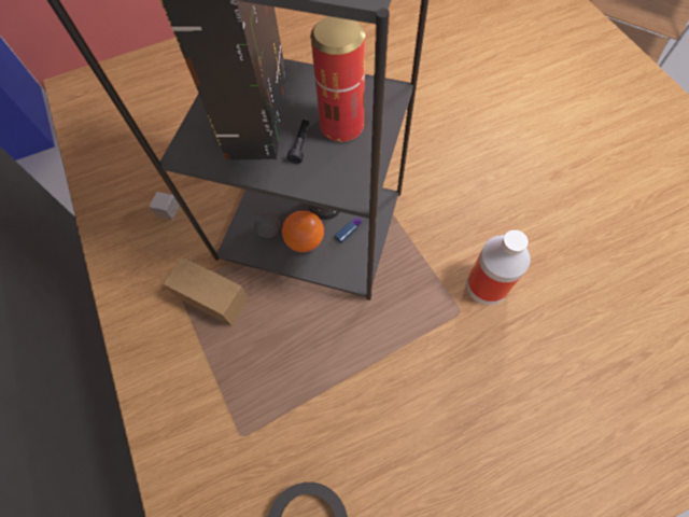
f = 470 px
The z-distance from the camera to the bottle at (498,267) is 632 mm.
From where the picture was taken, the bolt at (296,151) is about 531 mm away.
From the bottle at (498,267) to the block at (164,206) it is 550 mm.
